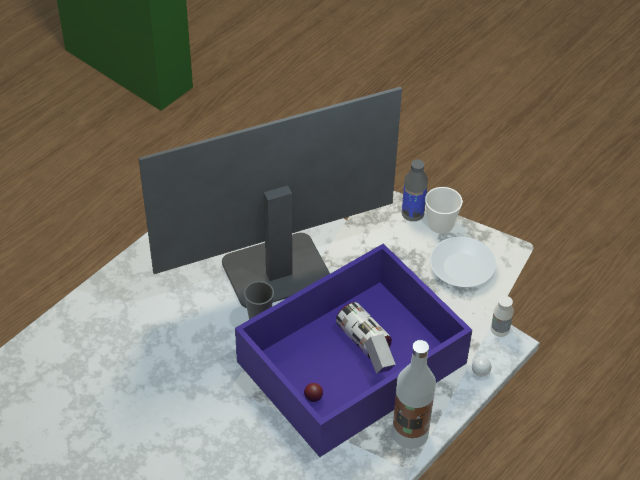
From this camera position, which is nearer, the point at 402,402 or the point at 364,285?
the point at 402,402

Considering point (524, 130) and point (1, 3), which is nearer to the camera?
point (524, 130)

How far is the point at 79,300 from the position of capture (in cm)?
292.1

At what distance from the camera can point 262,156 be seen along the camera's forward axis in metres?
2.685

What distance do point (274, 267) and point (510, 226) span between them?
1.616m

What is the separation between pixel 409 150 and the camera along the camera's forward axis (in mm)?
4586

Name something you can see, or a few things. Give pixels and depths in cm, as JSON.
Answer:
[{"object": "bottle", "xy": [414, 192], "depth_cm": 301.7}, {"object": "cup", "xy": [442, 209], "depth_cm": 309.3}]

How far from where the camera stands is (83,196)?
441.7 centimetres

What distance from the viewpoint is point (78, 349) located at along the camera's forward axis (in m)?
2.831

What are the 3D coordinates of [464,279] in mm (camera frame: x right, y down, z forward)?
(331, 90, 2972)

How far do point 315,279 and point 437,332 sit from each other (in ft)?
1.024

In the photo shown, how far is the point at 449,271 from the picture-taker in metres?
2.987

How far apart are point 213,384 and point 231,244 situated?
12.19 inches

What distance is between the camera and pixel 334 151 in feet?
9.060

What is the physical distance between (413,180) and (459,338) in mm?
451

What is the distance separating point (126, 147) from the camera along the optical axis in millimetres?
4575

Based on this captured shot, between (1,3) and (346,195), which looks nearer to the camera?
(346,195)

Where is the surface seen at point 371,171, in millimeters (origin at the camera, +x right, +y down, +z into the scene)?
(113, -151, 2856)
